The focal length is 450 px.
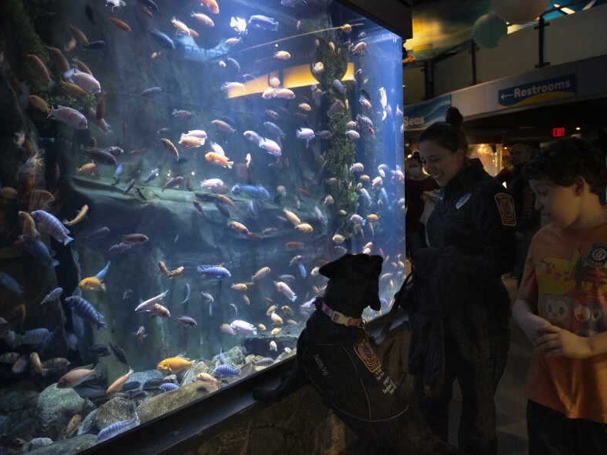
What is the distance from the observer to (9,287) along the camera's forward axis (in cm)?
266

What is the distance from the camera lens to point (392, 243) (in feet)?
18.4

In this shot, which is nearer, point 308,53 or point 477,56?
point 308,53

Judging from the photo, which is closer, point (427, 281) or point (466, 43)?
point (427, 281)

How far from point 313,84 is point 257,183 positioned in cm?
126

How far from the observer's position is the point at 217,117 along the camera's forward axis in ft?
15.5

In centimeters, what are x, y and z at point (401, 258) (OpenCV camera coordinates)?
(127, 40, 576)

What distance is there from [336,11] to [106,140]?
8.29 feet

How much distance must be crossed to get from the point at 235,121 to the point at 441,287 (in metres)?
3.16

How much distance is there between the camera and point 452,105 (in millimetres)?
13738

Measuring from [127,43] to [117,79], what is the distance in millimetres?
443

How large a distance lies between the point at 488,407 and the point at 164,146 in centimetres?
338

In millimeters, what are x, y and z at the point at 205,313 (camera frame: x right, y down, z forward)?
(-1082, 946, 4950)

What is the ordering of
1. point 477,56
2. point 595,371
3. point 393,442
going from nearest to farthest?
point 595,371 < point 393,442 < point 477,56

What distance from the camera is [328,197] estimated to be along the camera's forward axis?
529 centimetres

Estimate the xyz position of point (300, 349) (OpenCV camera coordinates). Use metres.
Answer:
(-0.02, 0.68, 2.50)

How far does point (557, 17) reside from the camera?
10829 mm

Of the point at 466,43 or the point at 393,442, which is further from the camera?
the point at 466,43

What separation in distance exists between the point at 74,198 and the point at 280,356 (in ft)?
7.65

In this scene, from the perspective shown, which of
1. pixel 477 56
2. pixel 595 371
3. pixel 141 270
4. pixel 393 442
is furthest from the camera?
pixel 477 56

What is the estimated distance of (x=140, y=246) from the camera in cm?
415

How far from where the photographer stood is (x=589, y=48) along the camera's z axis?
32.5ft

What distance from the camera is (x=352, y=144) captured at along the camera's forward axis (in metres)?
5.15
